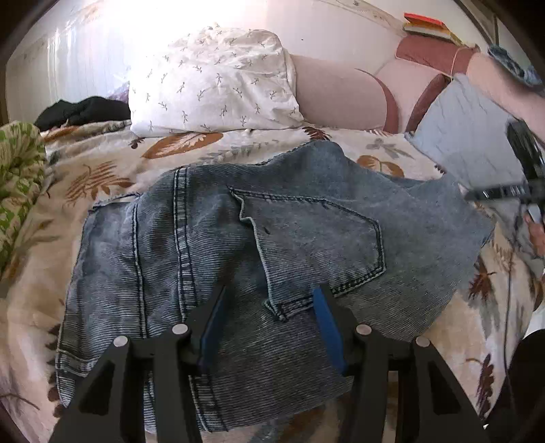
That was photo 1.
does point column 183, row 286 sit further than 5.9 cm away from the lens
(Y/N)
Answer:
Y
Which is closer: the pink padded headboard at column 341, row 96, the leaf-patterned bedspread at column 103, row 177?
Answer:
leaf-patterned bedspread
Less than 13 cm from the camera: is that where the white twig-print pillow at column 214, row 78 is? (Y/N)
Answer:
N
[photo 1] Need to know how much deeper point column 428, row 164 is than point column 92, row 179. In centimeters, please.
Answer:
20.0
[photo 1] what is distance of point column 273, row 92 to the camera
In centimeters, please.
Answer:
35.3
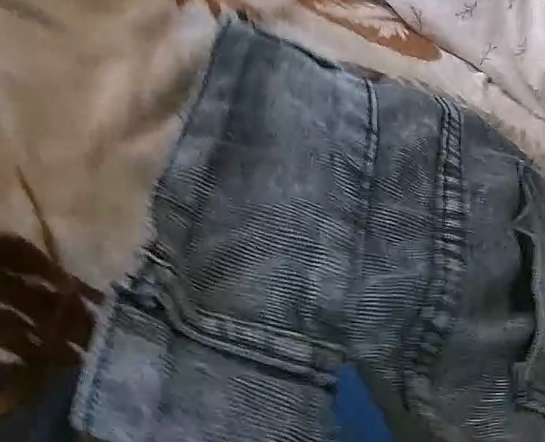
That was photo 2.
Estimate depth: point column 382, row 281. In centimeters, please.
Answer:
13.5
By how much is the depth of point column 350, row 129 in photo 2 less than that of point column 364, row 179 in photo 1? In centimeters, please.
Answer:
5.2
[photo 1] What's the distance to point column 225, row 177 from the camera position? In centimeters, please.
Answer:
16.7
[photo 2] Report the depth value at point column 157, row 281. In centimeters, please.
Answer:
10.6
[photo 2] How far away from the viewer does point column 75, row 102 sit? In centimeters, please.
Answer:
14.7
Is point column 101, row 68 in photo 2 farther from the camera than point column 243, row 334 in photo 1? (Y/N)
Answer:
Y
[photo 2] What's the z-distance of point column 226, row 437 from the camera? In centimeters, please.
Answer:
9.6
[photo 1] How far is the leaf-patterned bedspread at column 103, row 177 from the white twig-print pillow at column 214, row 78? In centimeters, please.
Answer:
26.9
